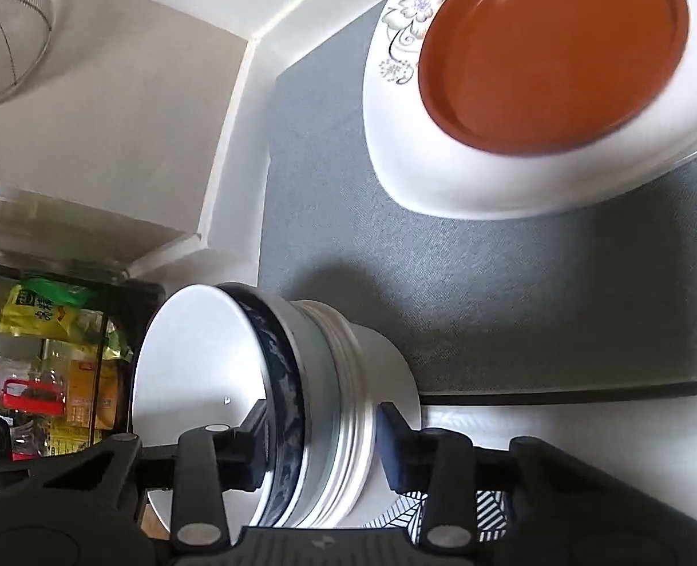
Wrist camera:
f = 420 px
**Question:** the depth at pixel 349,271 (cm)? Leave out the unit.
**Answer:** 25.7

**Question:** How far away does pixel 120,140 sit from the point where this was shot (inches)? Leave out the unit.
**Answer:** 11.8

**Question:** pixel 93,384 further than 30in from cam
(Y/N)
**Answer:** N.

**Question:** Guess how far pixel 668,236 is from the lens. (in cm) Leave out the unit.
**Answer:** 12.2

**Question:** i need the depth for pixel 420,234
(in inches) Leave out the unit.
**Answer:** 8.6

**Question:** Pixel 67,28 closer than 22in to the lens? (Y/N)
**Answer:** Y.

